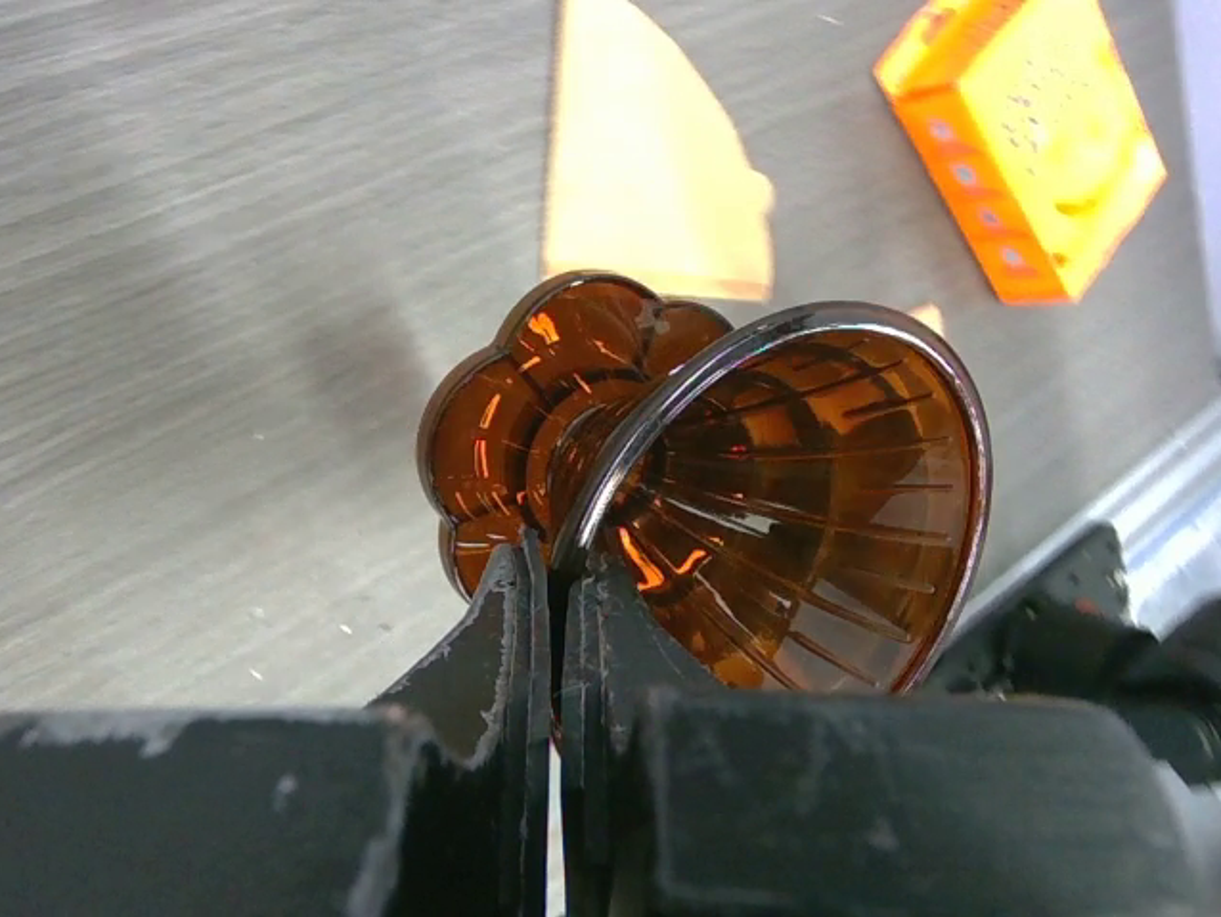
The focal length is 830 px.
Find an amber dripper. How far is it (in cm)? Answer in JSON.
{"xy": [754, 458], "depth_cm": 20.4}
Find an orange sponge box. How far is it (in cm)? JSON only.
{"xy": [1003, 81], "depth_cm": 38.1}
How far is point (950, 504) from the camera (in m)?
0.17
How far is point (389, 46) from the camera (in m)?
0.29
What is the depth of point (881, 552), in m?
0.19
